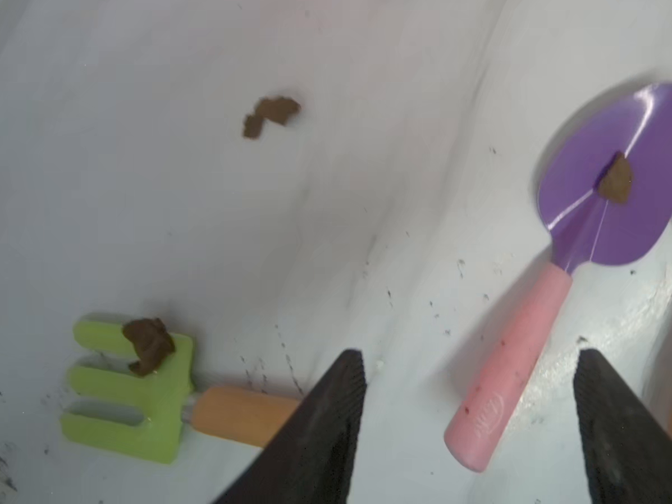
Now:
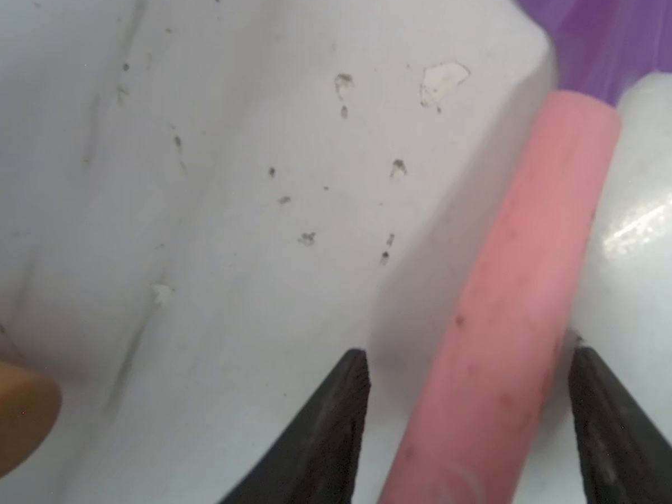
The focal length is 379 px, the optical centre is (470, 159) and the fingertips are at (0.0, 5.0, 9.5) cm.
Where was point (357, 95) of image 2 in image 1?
[466, 268]
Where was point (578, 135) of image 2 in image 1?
[555, 282]
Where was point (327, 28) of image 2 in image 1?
[453, 242]
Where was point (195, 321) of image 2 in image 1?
[394, 377]
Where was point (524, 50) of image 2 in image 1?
[540, 243]
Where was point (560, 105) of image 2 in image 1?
[549, 270]
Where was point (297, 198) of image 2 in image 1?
[442, 315]
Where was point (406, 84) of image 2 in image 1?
[486, 262]
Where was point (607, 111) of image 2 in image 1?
[566, 276]
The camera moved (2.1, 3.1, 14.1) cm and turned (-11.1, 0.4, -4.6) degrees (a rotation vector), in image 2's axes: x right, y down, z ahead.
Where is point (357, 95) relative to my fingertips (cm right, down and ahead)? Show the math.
In image 1: (466, 268)
Lens distortion: small
Corrected for the turn = (466, 268) rotated by (11.1, -0.4, 4.6) degrees = (458, 191)
Disparity in x = 458 - 357 = 101 px
Pixels from centre = 458 - 470 = -12 px
Depth = (focal length * move right - pixels from centre * move ahead) / disparity = (379 * 2.1 - (-12) * 14.1) / 101 = (795.9 - (-169.2)) / 101 = 965.1 / 101 = 9.6 cm
Right of the camera = (x - centre x) * depth / focal length = (357 - 470) * 9.6 / 379 = -2.9 cm
Down from the camera = (y - centre y) * depth / focal length = (95 - 159) * 9.6 / 379 = -1.6 cm
From the fingertips = (right, down, depth) - fingertips = (-2.9, -1.6, 9.6) - (0.0, 5.0, 9.5) = (-2.9, -6.6, 0.1) cm
Would the fingertips close on that exact spot? no
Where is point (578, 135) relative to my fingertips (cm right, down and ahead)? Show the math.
In image 1: (555, 282)
Lens distortion: small, but non-square pixels can throw off triangulation
Depth ≈ 7.6 cm
Right of the camera = (x - centre x) * depth / focal length = (578 - 470) * 7.6 / 379 = 2.2 cm
Down from the camera = (y - centre y) * depth / focal length = (135 - 159) * 7.6 / 379 = -0.5 cm
From the fingertips = (right, down, depth) - fingertips = (2.2, -0.5, 7.6) - (0.0, 5.0, 9.5) = (2.2, -5.5, -1.9) cm
Would the fingertips close on that exact spot? no
